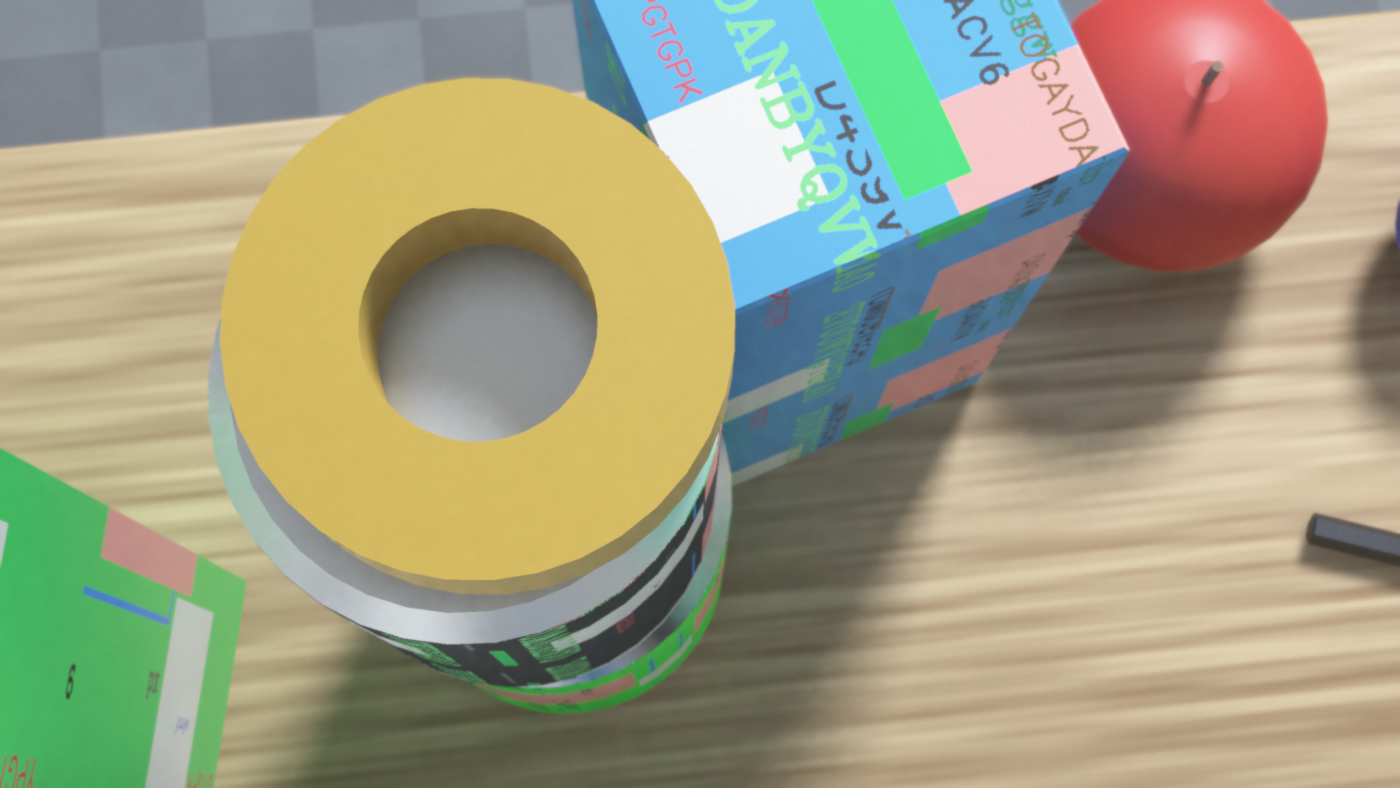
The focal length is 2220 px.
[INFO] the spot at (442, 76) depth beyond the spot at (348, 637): 65.6 cm.
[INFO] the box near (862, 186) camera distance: 35.0 cm.
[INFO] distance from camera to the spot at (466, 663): 35.2 cm.
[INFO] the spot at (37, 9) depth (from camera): 118.9 cm.
